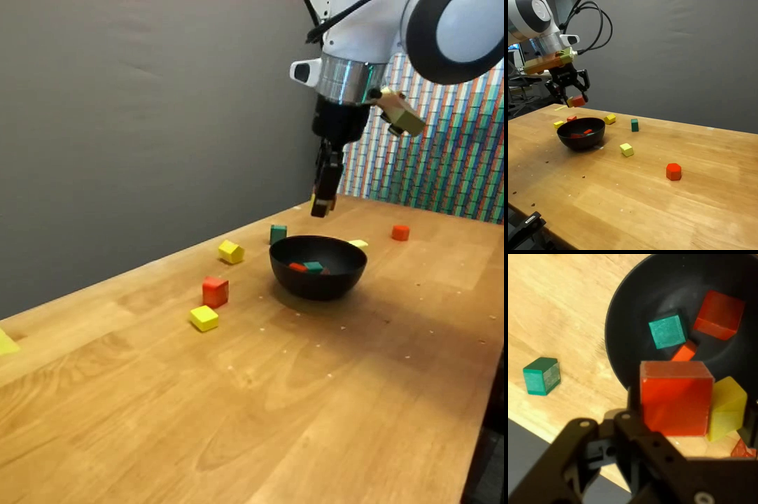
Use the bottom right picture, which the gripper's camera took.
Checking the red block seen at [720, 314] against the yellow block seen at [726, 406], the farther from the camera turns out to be the red block.
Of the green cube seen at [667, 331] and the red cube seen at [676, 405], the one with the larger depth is the green cube.
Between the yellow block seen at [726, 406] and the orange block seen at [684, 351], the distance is 15.0 cm.
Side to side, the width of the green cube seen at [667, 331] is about 3.7 cm.
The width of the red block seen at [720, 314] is 4.1 cm.
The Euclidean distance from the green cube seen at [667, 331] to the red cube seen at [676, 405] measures 16.1 cm.
